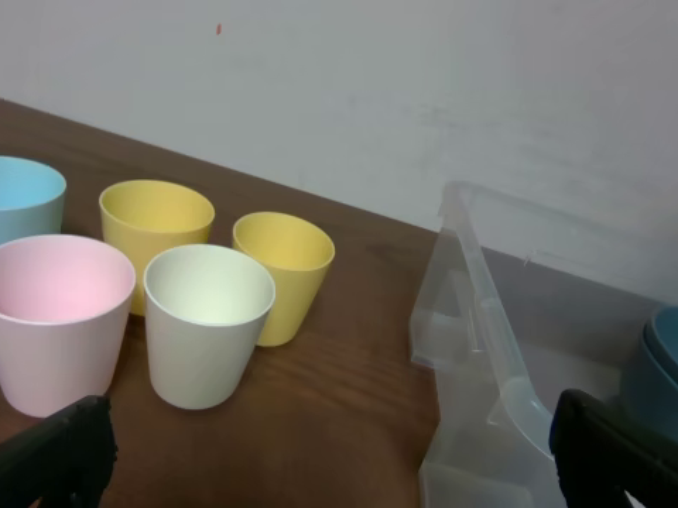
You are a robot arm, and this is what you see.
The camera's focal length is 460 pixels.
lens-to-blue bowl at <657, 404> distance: 12.8 in
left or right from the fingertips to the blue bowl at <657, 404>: Right
